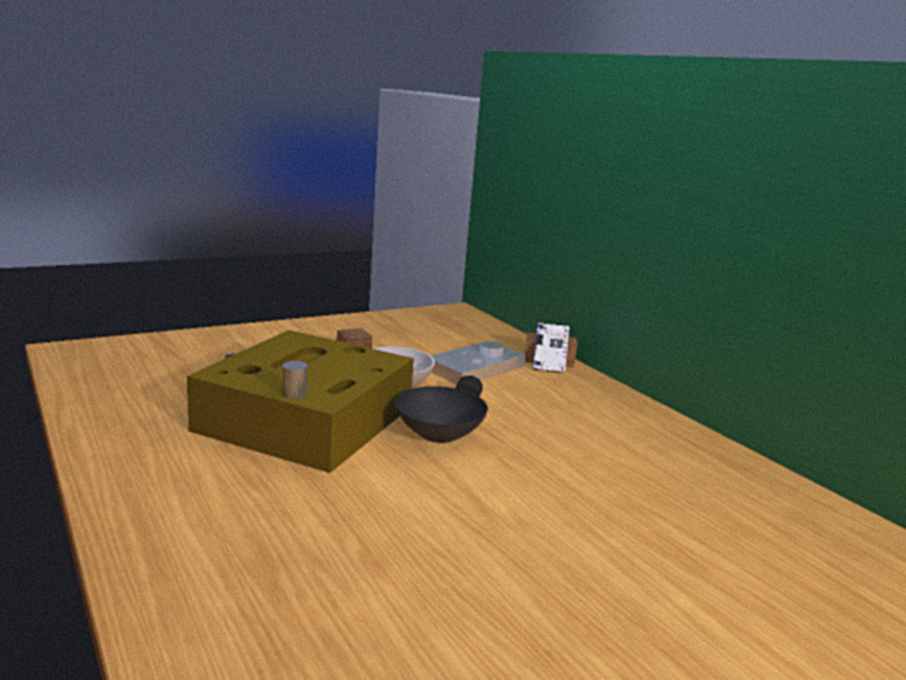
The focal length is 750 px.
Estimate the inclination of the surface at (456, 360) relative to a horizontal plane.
0°
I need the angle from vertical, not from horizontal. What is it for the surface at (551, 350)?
39°
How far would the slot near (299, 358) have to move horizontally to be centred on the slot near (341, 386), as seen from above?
108 millimeters
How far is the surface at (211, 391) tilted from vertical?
1°
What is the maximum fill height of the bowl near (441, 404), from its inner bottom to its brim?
41 millimeters
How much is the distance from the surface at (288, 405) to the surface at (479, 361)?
410 millimeters
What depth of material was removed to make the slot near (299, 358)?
10 millimeters
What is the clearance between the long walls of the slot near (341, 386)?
19 millimeters
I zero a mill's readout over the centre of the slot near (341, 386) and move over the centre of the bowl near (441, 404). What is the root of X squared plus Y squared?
131 millimeters
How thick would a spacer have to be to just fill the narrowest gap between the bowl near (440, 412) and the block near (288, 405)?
9 millimeters
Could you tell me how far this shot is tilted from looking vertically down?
71°
